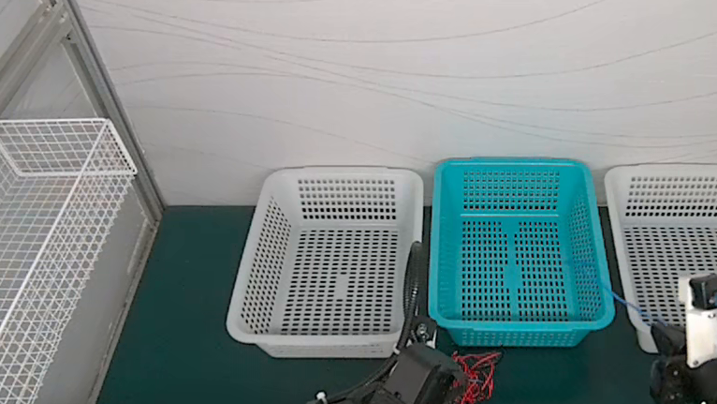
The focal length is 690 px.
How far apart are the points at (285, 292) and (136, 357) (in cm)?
24.3
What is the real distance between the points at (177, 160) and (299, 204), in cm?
22.8
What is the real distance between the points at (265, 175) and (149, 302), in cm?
27.8
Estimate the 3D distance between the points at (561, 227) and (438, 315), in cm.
34.9
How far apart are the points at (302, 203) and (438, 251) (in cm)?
29.4
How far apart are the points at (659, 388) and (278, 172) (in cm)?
72.1
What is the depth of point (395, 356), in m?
0.712
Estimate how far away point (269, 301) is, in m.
1.074
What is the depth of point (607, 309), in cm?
97.5
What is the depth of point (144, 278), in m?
1.140
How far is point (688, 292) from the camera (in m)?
0.695
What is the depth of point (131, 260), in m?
1.195
